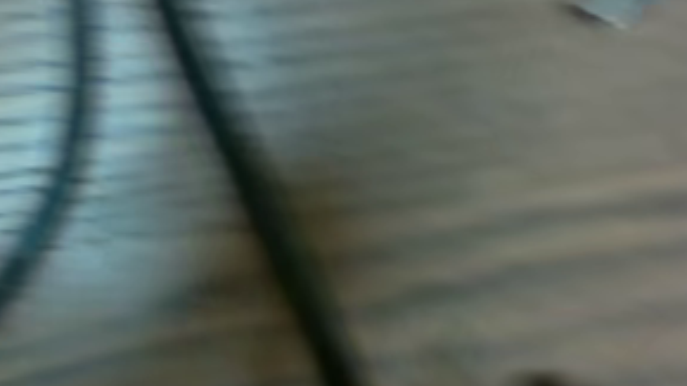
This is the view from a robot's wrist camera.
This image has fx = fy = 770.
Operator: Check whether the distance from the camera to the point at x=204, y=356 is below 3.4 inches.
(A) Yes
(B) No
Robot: B
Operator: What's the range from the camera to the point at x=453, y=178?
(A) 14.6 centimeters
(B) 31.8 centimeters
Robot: A
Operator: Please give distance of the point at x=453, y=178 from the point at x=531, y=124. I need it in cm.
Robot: 1.7 centimeters
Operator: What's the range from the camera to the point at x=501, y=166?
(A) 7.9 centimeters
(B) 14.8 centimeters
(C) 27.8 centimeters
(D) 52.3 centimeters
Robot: B
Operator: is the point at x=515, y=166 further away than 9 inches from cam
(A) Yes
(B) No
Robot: B
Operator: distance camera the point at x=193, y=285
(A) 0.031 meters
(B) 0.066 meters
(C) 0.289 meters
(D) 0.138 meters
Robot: D
